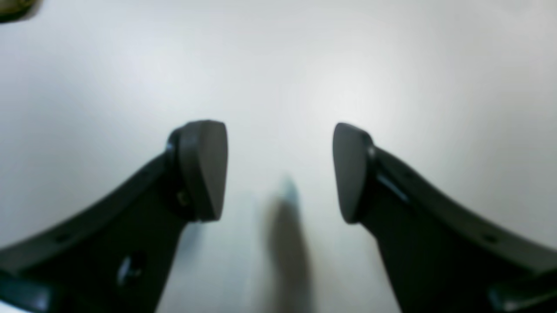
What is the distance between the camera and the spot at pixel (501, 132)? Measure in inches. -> 7in
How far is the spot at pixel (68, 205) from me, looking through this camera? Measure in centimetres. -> 14cm
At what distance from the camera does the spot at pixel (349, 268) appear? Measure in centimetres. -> 15cm
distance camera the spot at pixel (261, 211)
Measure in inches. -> 6in
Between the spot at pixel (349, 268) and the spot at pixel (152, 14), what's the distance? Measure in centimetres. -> 22cm
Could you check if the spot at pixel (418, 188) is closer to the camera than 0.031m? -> no
